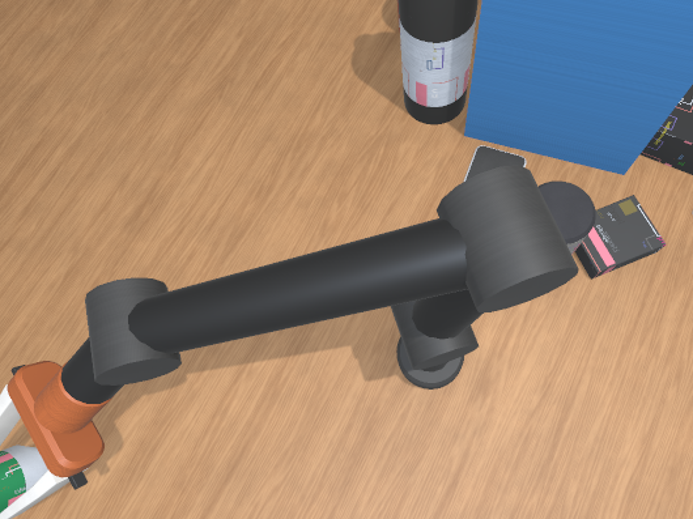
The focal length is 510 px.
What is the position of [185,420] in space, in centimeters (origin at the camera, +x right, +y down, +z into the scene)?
(-19.4, 19.4, 61.9)

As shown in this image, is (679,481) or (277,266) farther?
(679,481)

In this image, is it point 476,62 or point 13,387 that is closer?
point 13,387

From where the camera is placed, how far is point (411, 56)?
0.606 metres

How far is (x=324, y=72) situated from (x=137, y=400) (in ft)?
1.720

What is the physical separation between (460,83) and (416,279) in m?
0.442

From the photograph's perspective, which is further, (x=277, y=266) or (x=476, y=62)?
(x=476, y=62)

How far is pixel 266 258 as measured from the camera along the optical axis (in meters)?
0.677

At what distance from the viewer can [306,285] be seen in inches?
12.25

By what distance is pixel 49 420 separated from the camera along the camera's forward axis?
41.9 cm

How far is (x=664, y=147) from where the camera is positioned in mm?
615

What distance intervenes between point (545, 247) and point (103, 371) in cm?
30.1

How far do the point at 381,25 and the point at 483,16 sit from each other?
0.317 m

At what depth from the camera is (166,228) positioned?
714 mm

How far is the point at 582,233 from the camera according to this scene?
514mm

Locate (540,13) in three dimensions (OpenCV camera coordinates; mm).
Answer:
(183, -231, 472)

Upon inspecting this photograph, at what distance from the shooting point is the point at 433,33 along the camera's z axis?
0.553 meters

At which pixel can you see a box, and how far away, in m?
(619,238), 0.589 m
